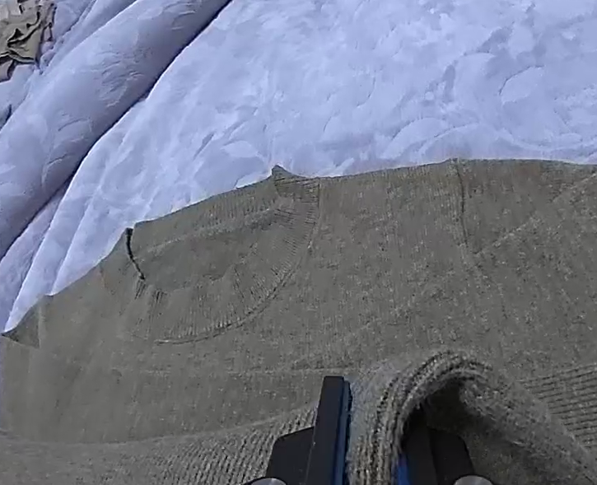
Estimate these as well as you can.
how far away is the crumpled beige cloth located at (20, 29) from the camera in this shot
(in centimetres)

roughly 93.2 cm

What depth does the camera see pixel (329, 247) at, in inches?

roughly 10.3 in

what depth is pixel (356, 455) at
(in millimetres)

roughly 88 mm

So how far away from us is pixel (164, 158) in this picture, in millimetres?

roughly 392 mm

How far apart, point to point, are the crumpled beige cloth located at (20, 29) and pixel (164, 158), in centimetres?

roughly 85.2 cm

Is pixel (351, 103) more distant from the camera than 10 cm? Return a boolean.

true

